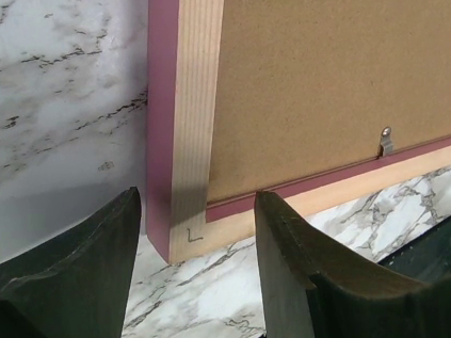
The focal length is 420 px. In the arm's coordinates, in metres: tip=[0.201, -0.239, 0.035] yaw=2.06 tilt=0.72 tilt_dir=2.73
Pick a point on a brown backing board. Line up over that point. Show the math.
Brown backing board: pixel (397, 9)
Where the gripper would land: (198, 201)
Offset right in the picture ≈ 0.110 m
Offset up in the picture ≈ 0.057 m
Picture right, in the arm's axes = (cos(yaw), sin(yaw)) = (cos(2.06), sin(2.06)) = (-0.470, 0.883)
Picture up, in the arm's axes = (-sin(yaw), cos(yaw)) = (-0.883, -0.470)
Move = offset right × picture right + offset up × picture up = 0.110 × (-0.470, 0.883) + 0.057 × (-0.883, -0.470) = (-0.102, 0.070) m
Target = tip + move = (0.201, -0.239) + (-0.102, 0.070) = (0.099, -0.169) m
Length of the move = √((-0.102)² + 0.070²) = 0.124 m
Lined up before the move (within 0.02 m)? 0.124 ≥ 0.02, so no
